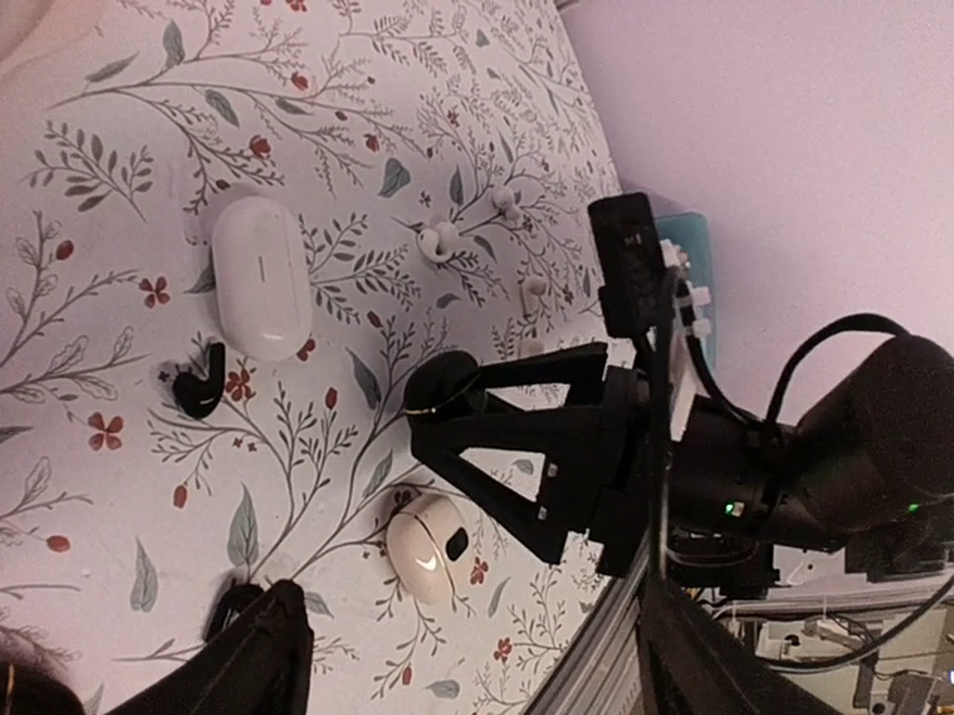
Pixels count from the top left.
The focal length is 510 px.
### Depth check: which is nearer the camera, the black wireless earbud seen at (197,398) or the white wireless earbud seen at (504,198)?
the black wireless earbud

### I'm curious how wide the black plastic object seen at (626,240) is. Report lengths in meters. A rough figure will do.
roughly 0.02 m

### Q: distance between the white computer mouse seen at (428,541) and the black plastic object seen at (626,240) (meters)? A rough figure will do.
roughly 0.16 m

